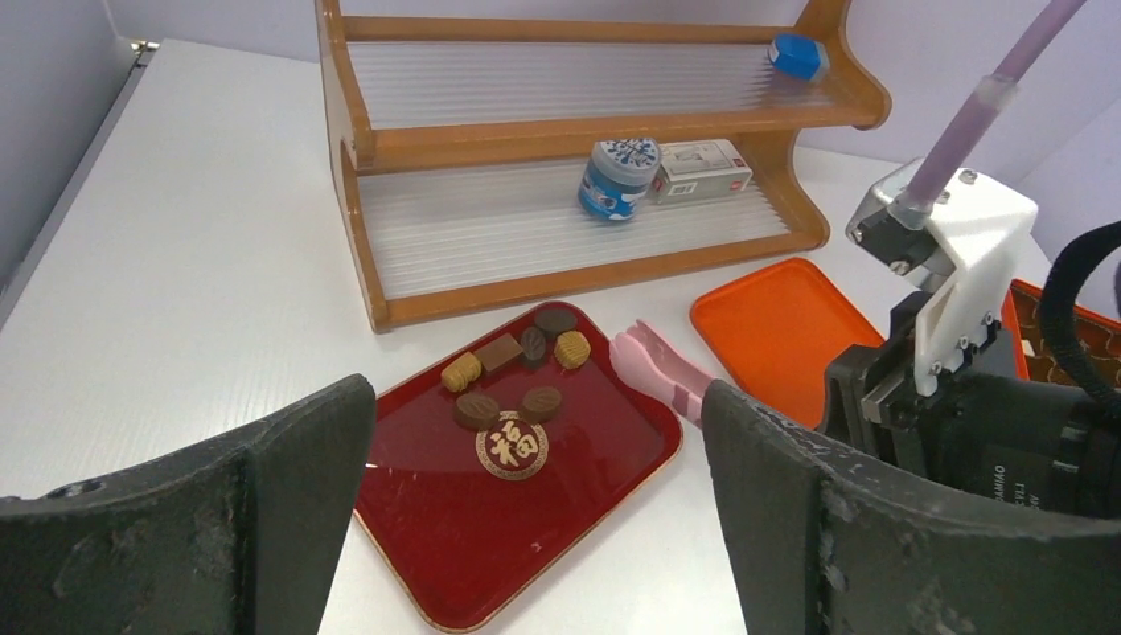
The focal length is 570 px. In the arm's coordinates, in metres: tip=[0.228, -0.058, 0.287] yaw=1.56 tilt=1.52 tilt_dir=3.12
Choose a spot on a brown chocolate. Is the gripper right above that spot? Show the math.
Brown chocolate: at (476, 409)
Spot straight below the gripper: (440, 592)
Error right in the image ≈ 0.010 m
Error up in the image ≈ 0.125 m
Image right, in the arm's axes = (cos(yaw), sin(yaw)) = (cos(1.56), sin(1.56)) = (0.011, 1.000)
Image up, in the arm's axes = (-sin(yaw), cos(yaw)) = (-1.000, 0.011)
Move = error right * image right + error up * image up = 0.010 * (0.011, 1.000) + 0.125 * (-1.000, 0.011) = (-0.125, 0.011) m
Target = tip + move = (0.228, -0.058) + (-0.125, 0.011) = (0.103, -0.047) m
Length of the move = sqrt((-0.125)^2 + 0.011^2) = 0.125 m
Lined up (within 0.02 m)? 0.125 >= 0.02, so no
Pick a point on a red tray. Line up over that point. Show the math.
Red tray: at (468, 529)
Spot straight below the gripper: (440, 592)
Error right in the image ≈ 0.015 m
Error up in the image ≈ 0.040 m
Image right, in the arm's axes = (cos(yaw), sin(yaw)) = (cos(1.56), sin(1.56)) = (0.011, 1.000)
Image up, in the arm's axes = (-sin(yaw), cos(yaw)) = (-1.000, 0.011)
Move = error right * image right + error up * image up = 0.015 * (0.011, 1.000) + 0.040 * (-1.000, 0.011) = (-0.040, 0.015) m
Target = tip + move = (0.228, -0.058) + (-0.040, 0.015) = (0.188, -0.043) m
Length of the move = sqrt((-0.040)^2 + 0.015^2) = 0.043 m
Already lined up (within 0.02 m)? 0.043 >= 0.02, so no
